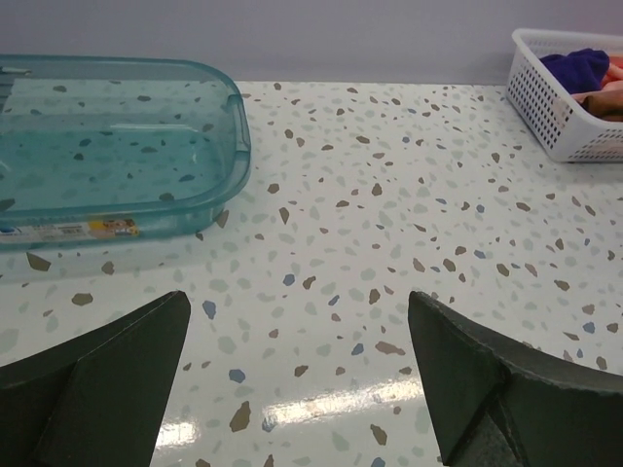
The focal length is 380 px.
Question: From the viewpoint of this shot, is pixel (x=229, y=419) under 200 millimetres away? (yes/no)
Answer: No.

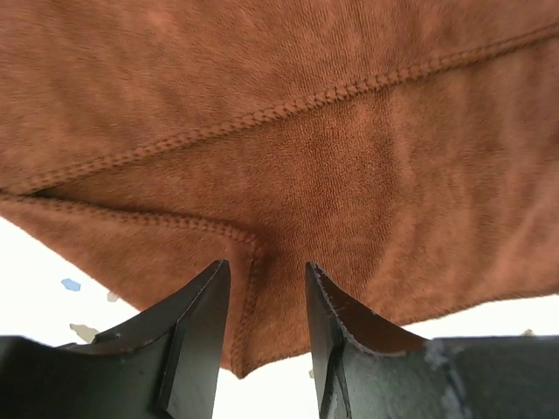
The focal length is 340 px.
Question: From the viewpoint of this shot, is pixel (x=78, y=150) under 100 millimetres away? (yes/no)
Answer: No.

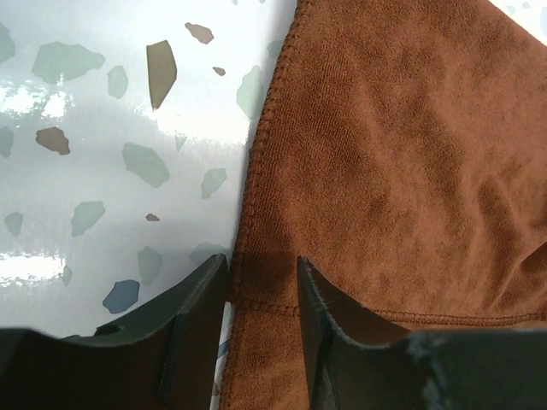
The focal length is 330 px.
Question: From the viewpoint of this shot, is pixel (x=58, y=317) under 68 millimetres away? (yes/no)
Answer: No.

